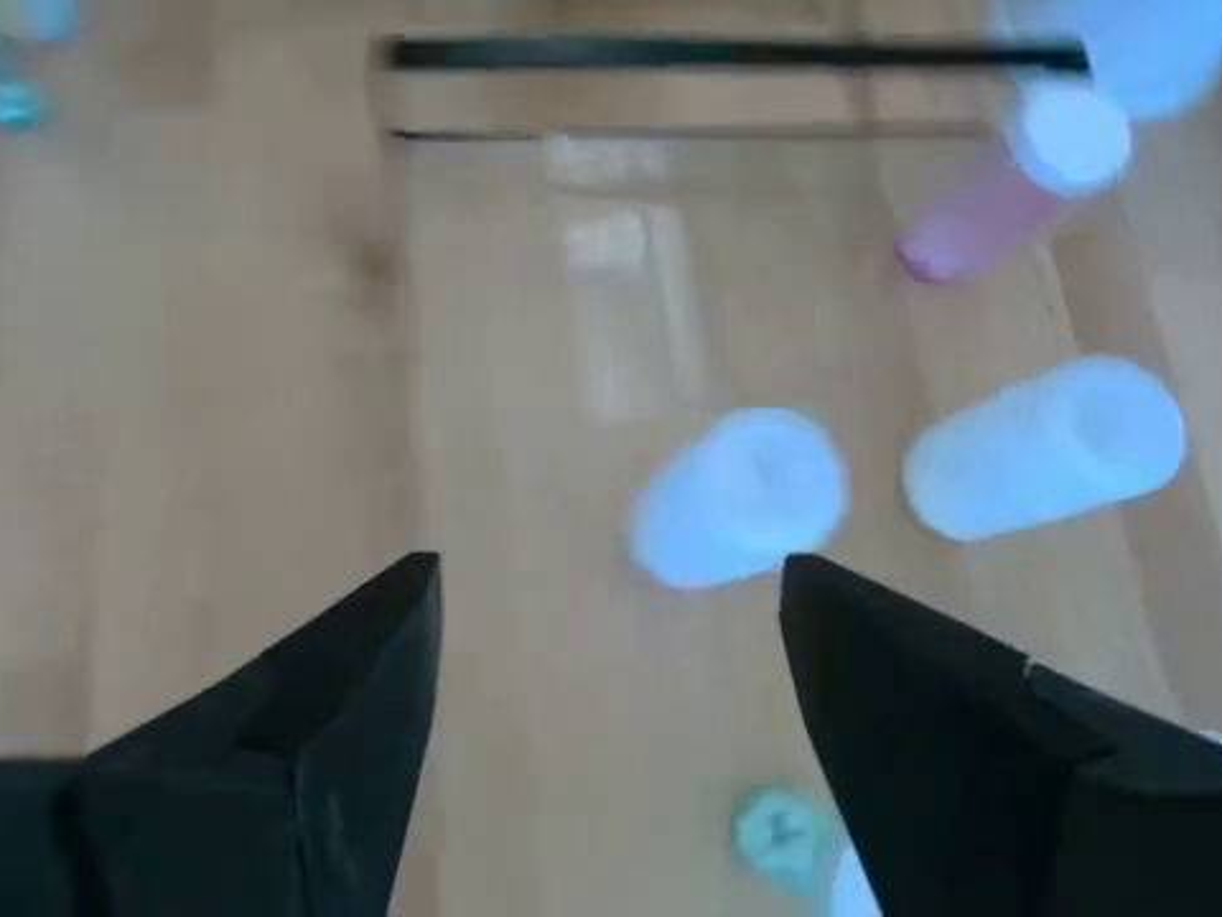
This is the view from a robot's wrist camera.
I'm curious, is the white bottle at pixel 1067,447 wider than 1.4 cm?
Answer:
yes
Vertically in the image, from the white bottle at pixel 1067,447 to the pink bottle at pixel 1055,161: up or down?
Answer:
up
